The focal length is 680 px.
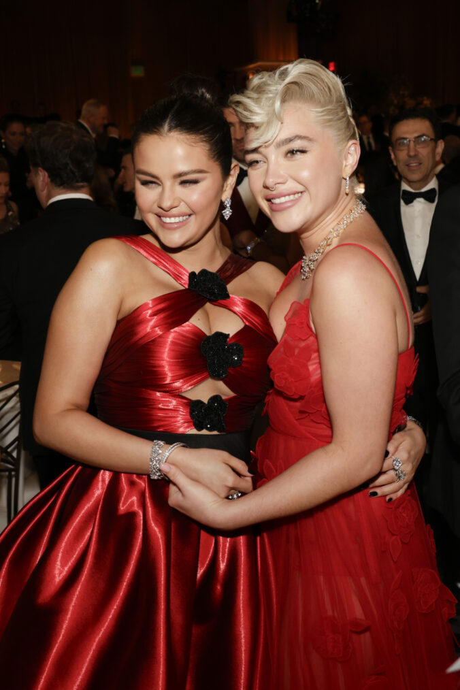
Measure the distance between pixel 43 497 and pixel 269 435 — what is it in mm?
566

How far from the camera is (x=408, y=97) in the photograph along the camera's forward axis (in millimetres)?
12922

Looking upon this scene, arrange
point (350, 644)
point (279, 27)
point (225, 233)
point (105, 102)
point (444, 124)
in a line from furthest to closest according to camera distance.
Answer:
point (105, 102) > point (279, 27) > point (444, 124) > point (225, 233) > point (350, 644)

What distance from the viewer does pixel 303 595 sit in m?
1.37

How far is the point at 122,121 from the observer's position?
14.7 meters

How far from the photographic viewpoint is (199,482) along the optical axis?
1444mm

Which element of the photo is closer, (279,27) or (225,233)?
(225,233)

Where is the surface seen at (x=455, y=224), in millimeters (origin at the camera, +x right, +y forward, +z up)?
(495, 1486, 263)

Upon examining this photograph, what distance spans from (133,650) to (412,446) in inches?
28.9

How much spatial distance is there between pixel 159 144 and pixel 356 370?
0.69 meters

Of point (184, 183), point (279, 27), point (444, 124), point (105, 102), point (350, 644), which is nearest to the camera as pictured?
point (350, 644)

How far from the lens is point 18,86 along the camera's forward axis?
13539mm

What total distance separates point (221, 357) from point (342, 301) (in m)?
0.41

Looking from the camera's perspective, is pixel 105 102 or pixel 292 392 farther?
pixel 105 102

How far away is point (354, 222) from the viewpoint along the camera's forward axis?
143 centimetres

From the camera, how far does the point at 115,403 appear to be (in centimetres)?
158

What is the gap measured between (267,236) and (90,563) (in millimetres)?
2473

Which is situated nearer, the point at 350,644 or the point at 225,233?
the point at 350,644

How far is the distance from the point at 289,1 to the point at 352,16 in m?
3.27

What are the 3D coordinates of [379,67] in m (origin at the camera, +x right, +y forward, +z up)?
(3.10, 14.07, 5.76)

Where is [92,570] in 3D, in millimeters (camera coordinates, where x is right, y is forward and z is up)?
(-293, 1439, -479)

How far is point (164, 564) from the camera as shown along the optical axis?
4.70 feet

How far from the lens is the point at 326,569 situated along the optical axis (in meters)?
1.36
